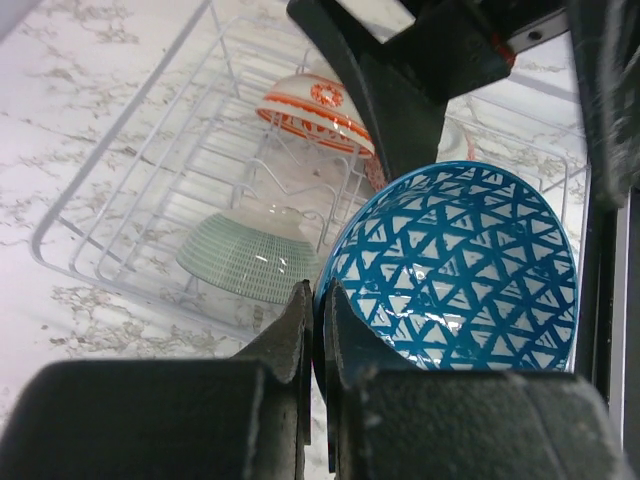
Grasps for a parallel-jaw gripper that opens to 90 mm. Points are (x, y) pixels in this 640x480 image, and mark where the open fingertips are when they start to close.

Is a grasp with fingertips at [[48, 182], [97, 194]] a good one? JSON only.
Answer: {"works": true}

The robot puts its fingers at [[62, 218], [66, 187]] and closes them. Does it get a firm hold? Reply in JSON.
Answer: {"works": false, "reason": "finger_hits_object"}

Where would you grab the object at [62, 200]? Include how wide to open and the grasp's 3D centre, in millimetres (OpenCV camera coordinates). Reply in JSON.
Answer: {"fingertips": [[56, 187], [86, 195]], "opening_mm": 31, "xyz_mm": [-254, -50, 387]}

